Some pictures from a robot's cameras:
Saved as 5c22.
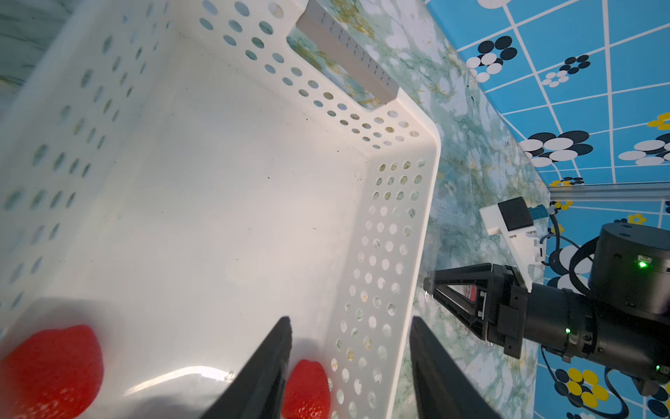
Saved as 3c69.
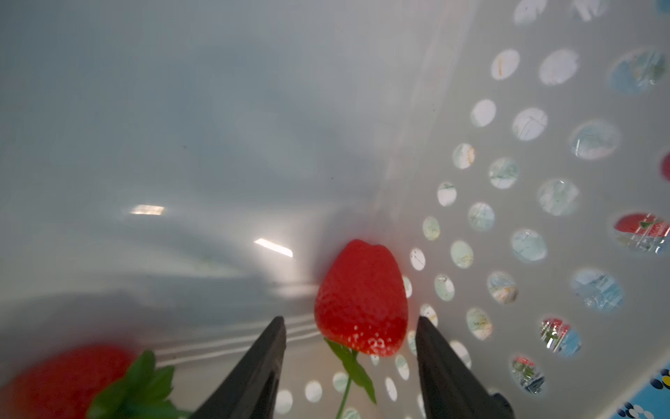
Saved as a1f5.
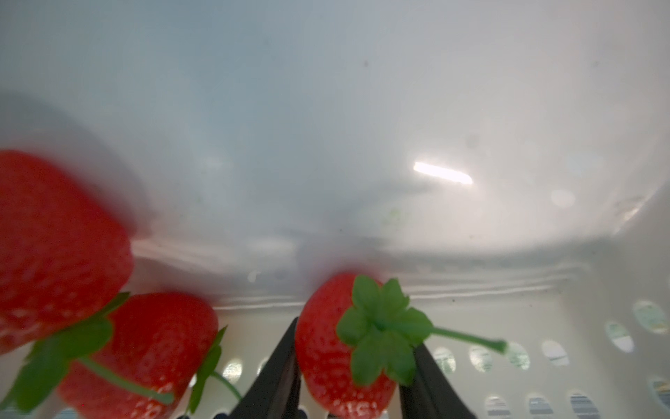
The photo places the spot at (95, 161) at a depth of 56 mm.
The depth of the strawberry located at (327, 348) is 69 mm.
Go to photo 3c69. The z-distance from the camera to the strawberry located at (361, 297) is 95 mm.
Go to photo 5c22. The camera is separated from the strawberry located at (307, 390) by 189 mm.
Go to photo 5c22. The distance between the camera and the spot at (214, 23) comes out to 150 mm.
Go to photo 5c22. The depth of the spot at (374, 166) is 262 mm.
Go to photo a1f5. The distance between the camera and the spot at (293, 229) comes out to 76 mm.
